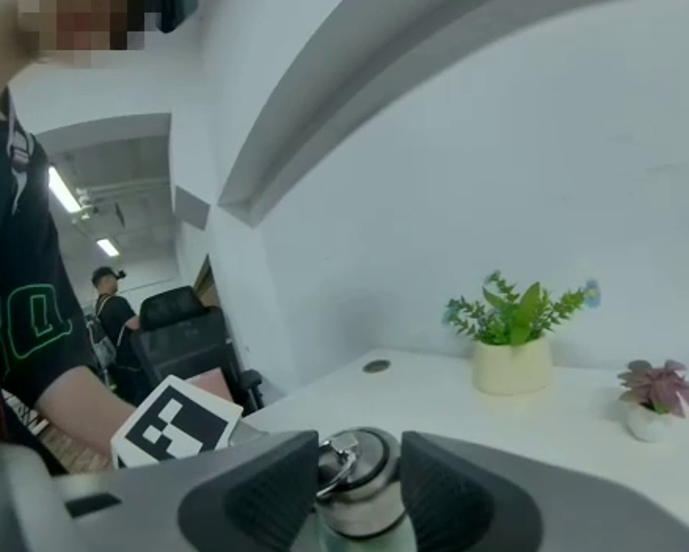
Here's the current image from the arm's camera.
**Tell me the distance between the camera and the spot at pixel (452, 403). I need it in inches.**
11.9

**Between the spot at pixel (179, 305) and the spot at pixel (316, 278), what's closest to the camera?**
spot at pixel (316, 278)

**Depth to the spot at pixel (421, 383), please. I need it in inches.**
15.3

**Need the closer of the spot at pixel (476, 126) and the spot at pixel (350, 372) to the camera.**
spot at pixel (476, 126)

